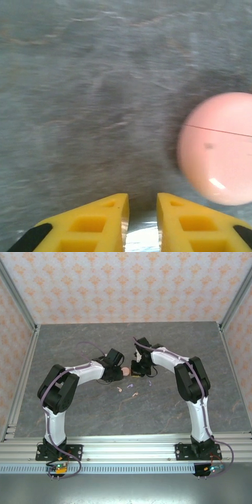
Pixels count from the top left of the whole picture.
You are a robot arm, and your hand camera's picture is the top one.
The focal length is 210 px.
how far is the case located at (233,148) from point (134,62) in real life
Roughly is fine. 6 centimetres
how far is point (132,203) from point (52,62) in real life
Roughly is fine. 7 centimetres
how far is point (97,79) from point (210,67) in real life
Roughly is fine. 5 centimetres
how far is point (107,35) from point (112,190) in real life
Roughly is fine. 7 centimetres
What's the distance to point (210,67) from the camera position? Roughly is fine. 10 centimetres
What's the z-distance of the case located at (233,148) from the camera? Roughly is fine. 8 centimetres
